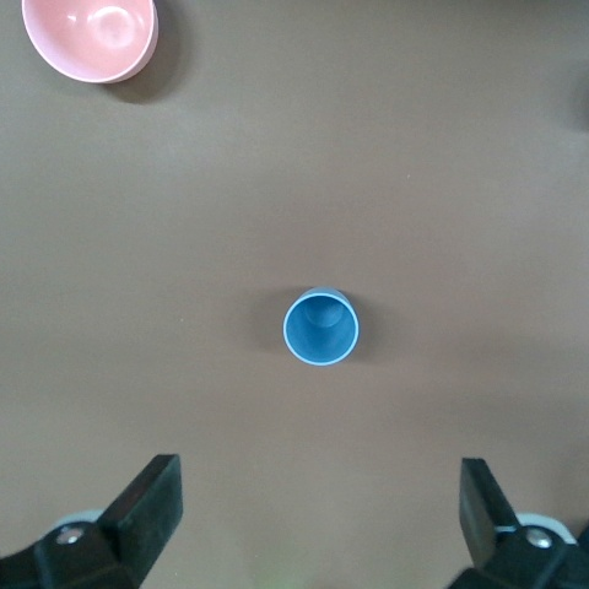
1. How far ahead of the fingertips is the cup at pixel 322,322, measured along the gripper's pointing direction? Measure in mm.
439
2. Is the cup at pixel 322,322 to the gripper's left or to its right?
left
